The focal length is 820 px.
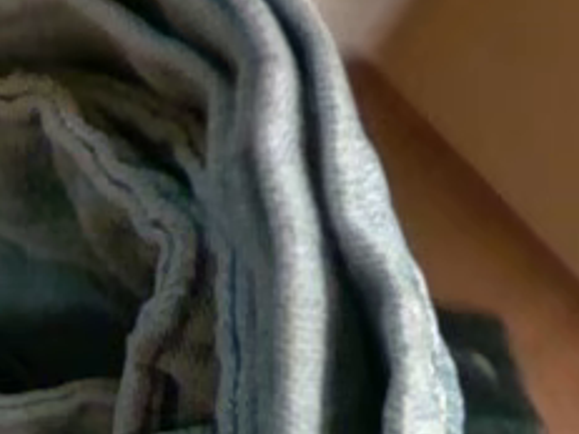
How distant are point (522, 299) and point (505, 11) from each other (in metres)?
0.370

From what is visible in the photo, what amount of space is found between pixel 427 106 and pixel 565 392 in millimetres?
449

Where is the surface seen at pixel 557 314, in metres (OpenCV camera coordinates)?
(0.319, 0.116, 0.946)

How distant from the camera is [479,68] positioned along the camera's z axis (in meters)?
1.060

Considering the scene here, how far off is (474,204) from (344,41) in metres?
0.282

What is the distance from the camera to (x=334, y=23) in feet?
3.425

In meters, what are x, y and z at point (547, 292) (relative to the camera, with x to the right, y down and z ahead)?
(0.315, 0.091, 0.971)

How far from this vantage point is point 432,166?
3.412 feet

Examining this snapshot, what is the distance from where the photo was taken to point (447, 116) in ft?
3.642

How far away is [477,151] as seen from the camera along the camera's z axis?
1088 millimetres

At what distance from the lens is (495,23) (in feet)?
3.384

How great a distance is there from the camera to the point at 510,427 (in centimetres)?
70.0

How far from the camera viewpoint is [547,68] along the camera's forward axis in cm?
99.8

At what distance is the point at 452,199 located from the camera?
101.1cm

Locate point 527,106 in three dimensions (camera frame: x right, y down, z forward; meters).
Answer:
(0.307, -0.142, 1.027)
